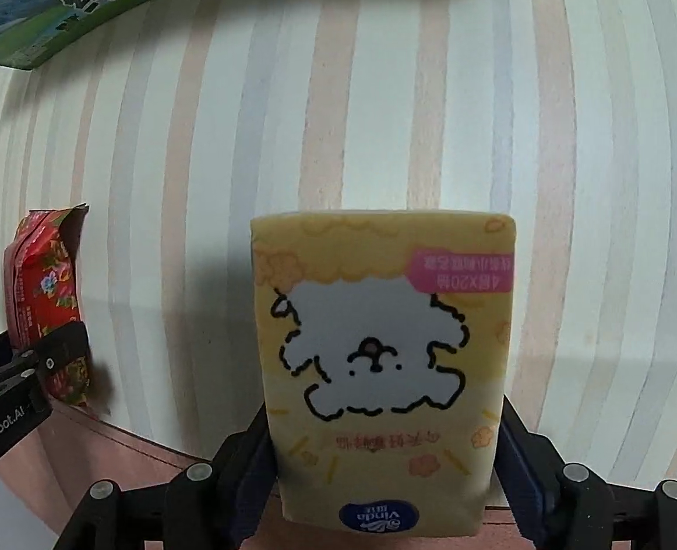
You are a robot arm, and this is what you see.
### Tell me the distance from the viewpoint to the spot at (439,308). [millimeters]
Somewhere near 77 mm.

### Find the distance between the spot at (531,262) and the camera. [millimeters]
I'd say 130 mm.

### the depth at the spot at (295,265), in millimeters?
Its depth is about 82 mm.

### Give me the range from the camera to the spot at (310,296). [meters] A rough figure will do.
It's about 0.08 m away.

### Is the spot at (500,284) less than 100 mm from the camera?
yes

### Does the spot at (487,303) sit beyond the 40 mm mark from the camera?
yes

